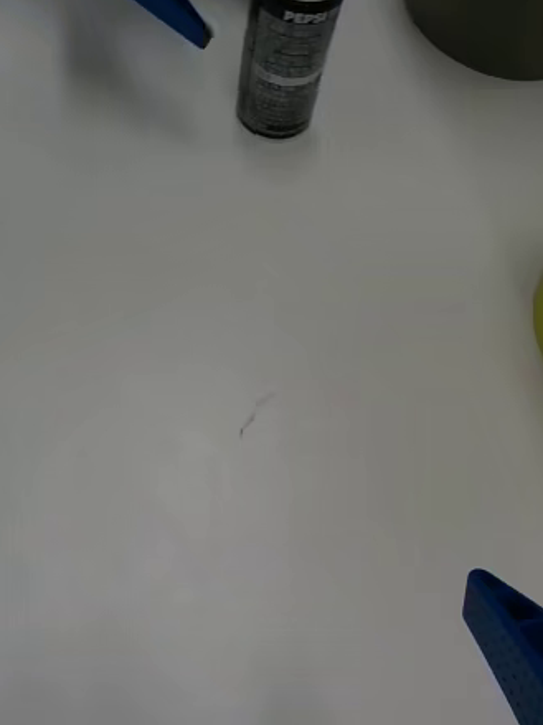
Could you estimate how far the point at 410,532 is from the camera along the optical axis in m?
0.332

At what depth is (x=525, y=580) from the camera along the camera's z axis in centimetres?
33.3

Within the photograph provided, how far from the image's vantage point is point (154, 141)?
1.351 feet

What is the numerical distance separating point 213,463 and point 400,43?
351 millimetres

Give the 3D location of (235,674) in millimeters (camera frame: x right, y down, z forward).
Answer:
(-16, 142, 285)

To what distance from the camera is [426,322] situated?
394 millimetres

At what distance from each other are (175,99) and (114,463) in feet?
0.807

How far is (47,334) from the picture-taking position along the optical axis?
1.125 ft

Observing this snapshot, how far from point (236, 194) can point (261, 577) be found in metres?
0.230

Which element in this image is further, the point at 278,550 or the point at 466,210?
the point at 466,210

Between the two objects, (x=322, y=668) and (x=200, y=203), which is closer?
(x=322, y=668)

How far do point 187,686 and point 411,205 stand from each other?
315 millimetres

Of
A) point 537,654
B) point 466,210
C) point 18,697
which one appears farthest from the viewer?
point 466,210

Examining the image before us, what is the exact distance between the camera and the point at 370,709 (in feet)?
0.951

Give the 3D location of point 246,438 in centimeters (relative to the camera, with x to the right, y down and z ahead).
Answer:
(-1.3, 4.0, 33.9)

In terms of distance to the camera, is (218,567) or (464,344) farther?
(464,344)

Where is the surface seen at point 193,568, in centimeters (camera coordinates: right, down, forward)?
(-3.7, 9.9, 30.3)

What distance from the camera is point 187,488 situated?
1.054ft

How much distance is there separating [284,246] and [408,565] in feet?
0.640

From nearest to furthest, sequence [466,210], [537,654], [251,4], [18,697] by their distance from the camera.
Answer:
[537,654], [18,697], [251,4], [466,210]

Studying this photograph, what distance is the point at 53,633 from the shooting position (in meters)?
0.277

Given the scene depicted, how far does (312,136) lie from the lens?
43.9cm

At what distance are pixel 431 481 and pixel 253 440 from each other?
0.320 feet
